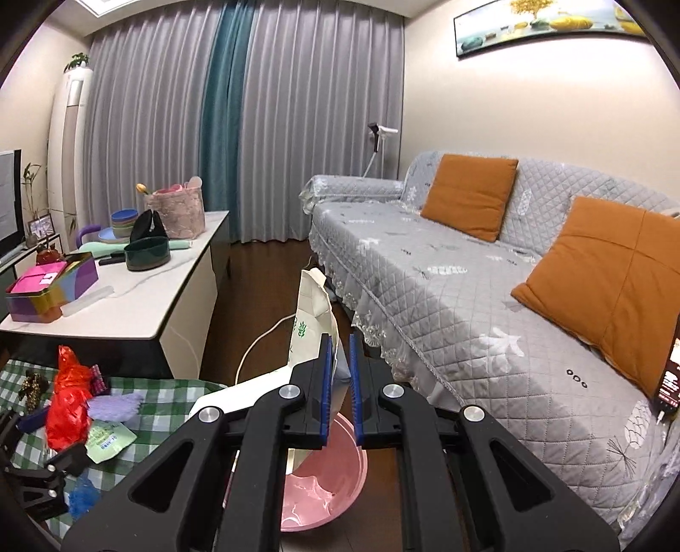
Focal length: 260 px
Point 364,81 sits 181.6 centimeters from the camera.
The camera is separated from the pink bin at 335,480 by 42.9 centimeters.
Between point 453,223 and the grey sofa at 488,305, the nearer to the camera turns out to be the grey sofa at 488,305.
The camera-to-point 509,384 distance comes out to 31.2 centimeters.
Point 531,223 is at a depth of 84.1 centimeters.
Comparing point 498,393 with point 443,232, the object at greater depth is point 443,232.
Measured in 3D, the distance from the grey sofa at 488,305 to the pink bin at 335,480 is 48.5 centimeters.
